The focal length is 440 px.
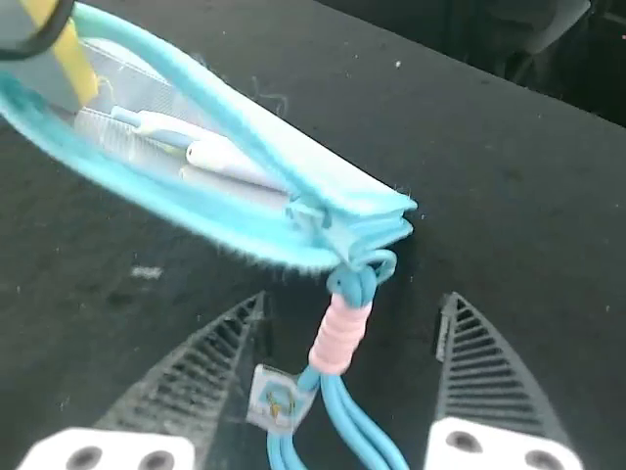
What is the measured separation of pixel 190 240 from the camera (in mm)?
269

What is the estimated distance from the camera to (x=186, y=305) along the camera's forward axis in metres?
0.24

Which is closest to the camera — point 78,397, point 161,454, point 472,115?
point 161,454

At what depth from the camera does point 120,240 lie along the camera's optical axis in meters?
0.27

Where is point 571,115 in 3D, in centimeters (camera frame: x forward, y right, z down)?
(36.4, 21.6, -9.3)

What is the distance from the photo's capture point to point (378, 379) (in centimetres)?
22.5

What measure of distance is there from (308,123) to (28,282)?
0.21 m

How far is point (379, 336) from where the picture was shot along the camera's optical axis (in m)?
0.24

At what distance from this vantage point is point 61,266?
0.831ft

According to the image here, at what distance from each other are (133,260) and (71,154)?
134 mm

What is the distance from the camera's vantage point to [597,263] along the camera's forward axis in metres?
0.28

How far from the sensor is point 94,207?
28.1 cm

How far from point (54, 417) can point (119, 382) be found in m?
0.03

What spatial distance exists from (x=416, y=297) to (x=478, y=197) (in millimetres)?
95

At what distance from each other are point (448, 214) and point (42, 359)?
0.811 ft

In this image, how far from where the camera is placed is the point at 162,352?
0.745 feet

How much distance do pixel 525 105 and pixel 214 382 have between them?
1.199 ft

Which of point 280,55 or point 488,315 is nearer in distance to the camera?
point 488,315

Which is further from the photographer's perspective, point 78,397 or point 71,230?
point 71,230

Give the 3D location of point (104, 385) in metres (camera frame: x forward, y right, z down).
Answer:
(0.216, -0.098, 0.076)

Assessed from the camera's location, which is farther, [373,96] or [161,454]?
[373,96]

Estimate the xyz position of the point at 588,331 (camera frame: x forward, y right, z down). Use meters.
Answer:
(0.247, 0.156, 0.057)

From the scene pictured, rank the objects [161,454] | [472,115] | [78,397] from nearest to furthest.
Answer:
[161,454] → [78,397] → [472,115]
